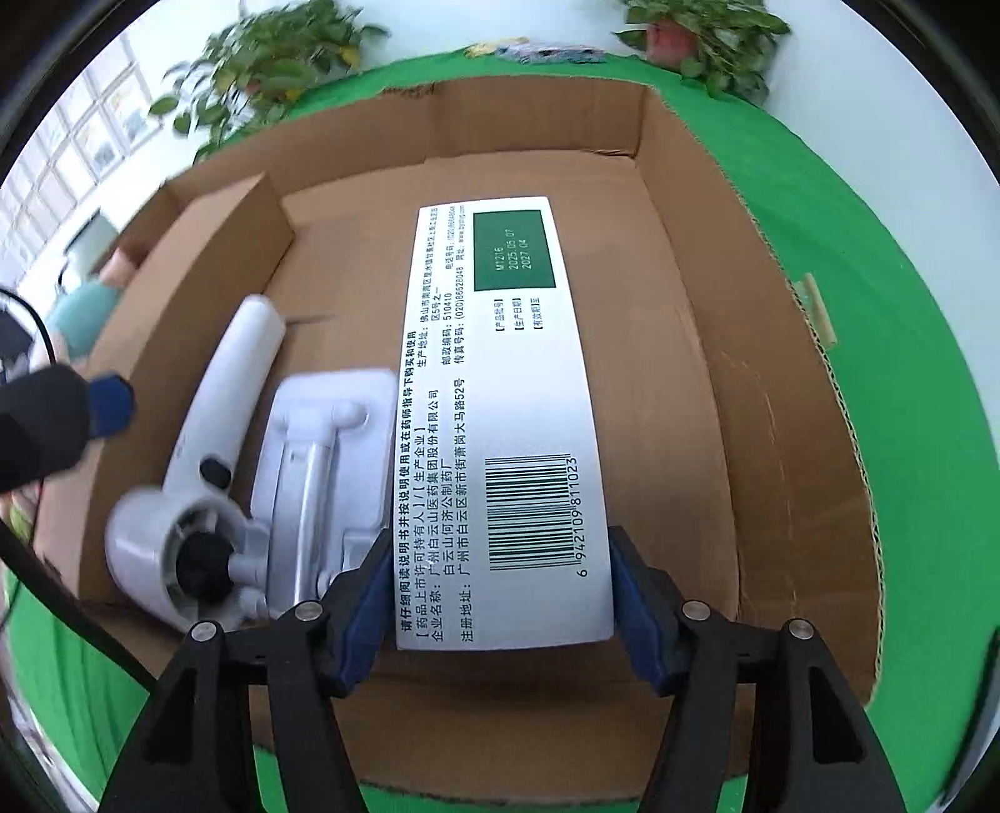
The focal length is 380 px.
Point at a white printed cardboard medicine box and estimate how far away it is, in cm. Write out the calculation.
Pixel: (500, 407)
Opposite edges: (396, 429), (594, 419)
Span in the image = sqrt((594 - 396)^2 + (429 - 419)^2) = 198 px
True span: about 6.5 cm
Depth = focal length * true span / span in the image = 380 * 6.5 / 198 = 12.5 cm
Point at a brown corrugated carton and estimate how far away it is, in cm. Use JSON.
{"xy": [707, 263], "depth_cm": 15.7}
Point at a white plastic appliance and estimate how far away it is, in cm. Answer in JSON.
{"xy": [325, 463], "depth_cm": 14.1}
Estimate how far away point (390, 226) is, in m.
0.228
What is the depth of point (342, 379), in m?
0.160
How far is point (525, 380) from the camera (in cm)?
12.8
